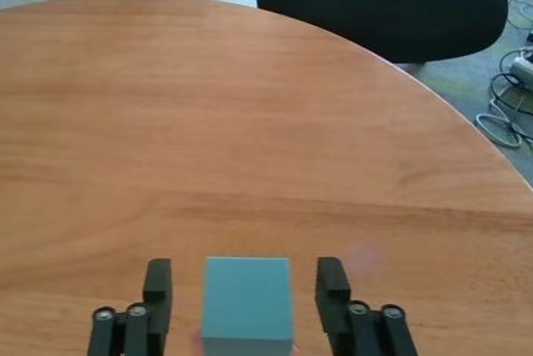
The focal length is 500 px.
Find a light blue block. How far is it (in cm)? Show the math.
Location: (246, 299)
Edges: (203, 312), (292, 312)
Size in the image = 292 − 203 = 89 px
Real size ≈ 2.8 cm
Depth = focal length × real size ÷ size in the image = 500 × 2.8 ÷ 89 = 15.7 cm
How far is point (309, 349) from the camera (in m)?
0.24
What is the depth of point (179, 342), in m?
0.25
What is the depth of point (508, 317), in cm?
25.1
